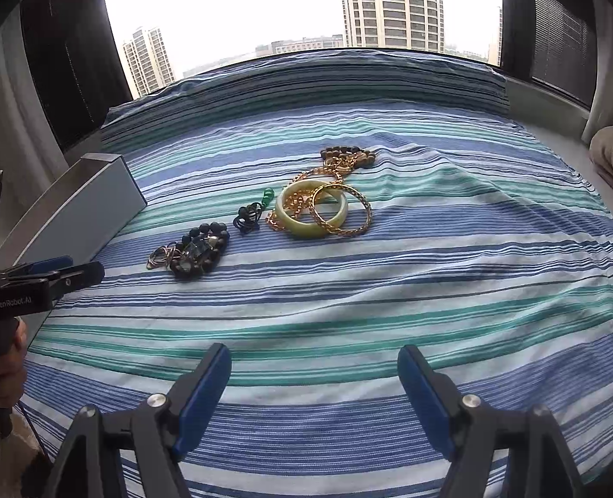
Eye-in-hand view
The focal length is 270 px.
- front-most of point 127,400, point 487,398: point 487,398
- depth of point 100,287 (cm): 26.8
- Distance (point 487,398, point 159,94) (cm): 90.1
- nearest to cam (point 98,314|point 526,398): point 526,398
- viewer distance to point 159,94 (cm): 58.3
- distance from point 127,400 to point 150,301 (cm): 10.7
- camera range to point 150,301 (cm): 24.2
- distance point 98,314 to point 526,398 (cm): 43.4
